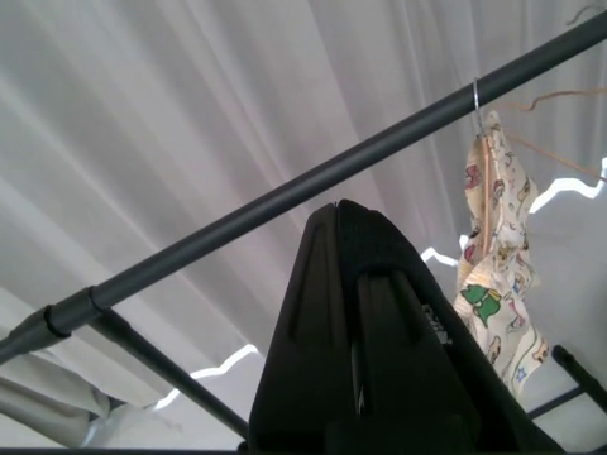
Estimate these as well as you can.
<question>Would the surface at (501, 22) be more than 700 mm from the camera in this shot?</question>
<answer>yes</answer>
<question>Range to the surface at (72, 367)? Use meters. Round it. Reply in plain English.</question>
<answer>Looking through the camera, the surface at (72, 367) is about 1.35 m away.</answer>
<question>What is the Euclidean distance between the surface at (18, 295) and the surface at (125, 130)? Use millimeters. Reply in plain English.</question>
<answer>The 3D distance between the surface at (18, 295) and the surface at (125, 130) comes to 600 mm.</answer>
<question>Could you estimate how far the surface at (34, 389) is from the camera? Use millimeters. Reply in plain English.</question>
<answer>The surface at (34, 389) is at a depth of 1363 mm.</answer>
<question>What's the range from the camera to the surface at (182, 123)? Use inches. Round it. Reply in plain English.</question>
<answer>From the viewpoint of this photo, the surface at (182, 123) is 41 in away.</answer>
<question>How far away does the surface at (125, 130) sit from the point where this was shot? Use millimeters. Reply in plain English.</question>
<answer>The depth of the surface at (125, 130) is 1012 mm.</answer>
